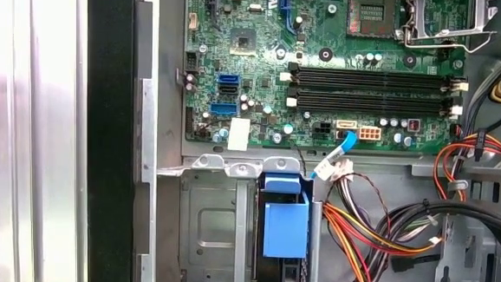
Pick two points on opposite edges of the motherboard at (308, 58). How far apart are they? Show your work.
True span ≈ 24.1 cm
Opposite edges: (184, 54), (463, 63)
Span in pixels = √((463 − 184)² + (63 − 54)²) = 279 px
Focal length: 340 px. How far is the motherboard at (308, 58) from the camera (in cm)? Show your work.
Distance from the camera = focal length × true span / span in pixels = 340 × 24.1 / 279 = 29.4 cm
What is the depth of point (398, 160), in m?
0.314
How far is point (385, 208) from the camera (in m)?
0.315
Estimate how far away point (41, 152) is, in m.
0.308
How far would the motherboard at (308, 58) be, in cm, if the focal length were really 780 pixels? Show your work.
Distance from the camera = focal length × true span / span in pixels = 780 × 24.1 / 279 = 67.4 cm
